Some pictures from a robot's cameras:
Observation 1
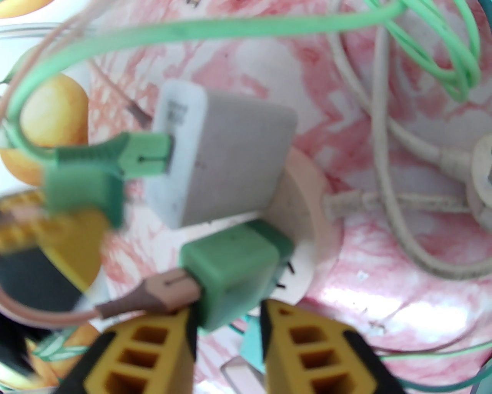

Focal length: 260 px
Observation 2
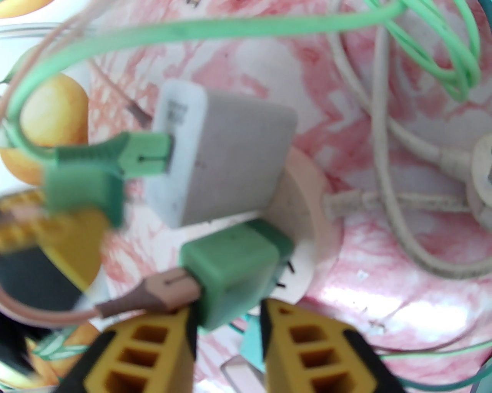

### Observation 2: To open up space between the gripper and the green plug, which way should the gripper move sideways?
right

